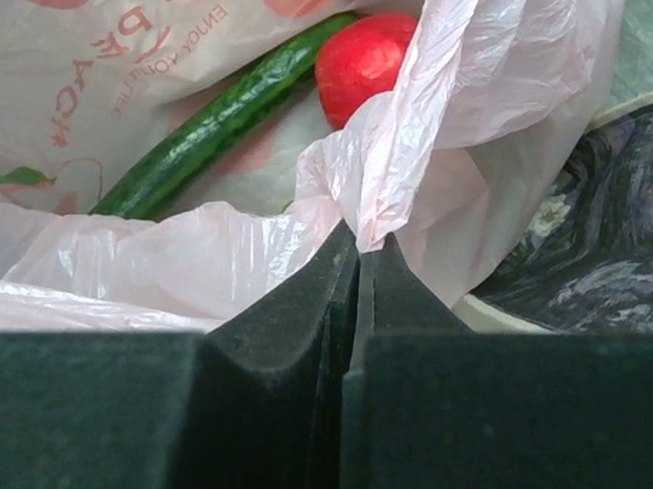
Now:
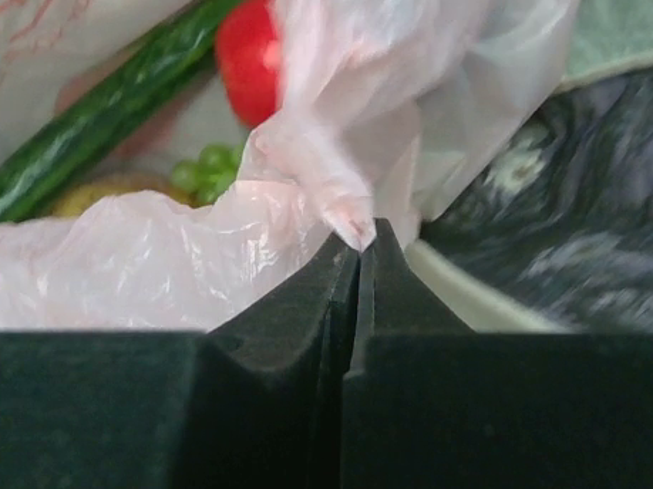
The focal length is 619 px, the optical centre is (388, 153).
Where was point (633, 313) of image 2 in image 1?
[647, 324]
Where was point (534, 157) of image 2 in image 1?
[559, 201]
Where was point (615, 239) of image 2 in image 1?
[634, 265]
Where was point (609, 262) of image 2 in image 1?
[627, 283]
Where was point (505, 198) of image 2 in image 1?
[536, 240]
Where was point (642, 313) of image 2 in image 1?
out of view
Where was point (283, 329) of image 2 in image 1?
on the gripper
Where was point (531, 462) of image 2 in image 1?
on the gripper
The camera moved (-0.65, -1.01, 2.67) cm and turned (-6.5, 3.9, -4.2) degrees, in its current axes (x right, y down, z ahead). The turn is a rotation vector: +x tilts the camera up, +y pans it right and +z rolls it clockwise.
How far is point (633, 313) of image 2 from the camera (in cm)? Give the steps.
Same point in image 1: (647, 324)
Lens distortion: small
Corrected for the turn = (647, 324) rotated by (6.5, -3.9, 4.2) degrees = (583, 263)
Parallax in x = 583 - 633 = -50 px
Pixels from centre = 583 - 388 = 195 px
Depth = (focal length · move right - pixels from centre · move ahead) / parallax = (619 · (-0.65) - 195 · 2.67) / (-50) = (-402.35 - 520.65) / (-50) = -923 / (-50) = 18.5 cm
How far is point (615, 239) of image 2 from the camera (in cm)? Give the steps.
Same point in image 1: (634, 265)
Lens distortion: small
Corrected for the turn = (634, 265) rotated by (6.5, -3.9, 4.2) degrees = (577, 207)
Parallax in x = 577 - 615 = -38 px
Pixels from centre = 577 - 388 = 189 px
Depth = (focal length · move right - pixels from centre · move ahead) / parallax = (619 · (-0.65) - 189 · 2.67) / (-38) = (-402.35 - 504.63) / (-38) = -906.98 / (-38) = 23.9 cm
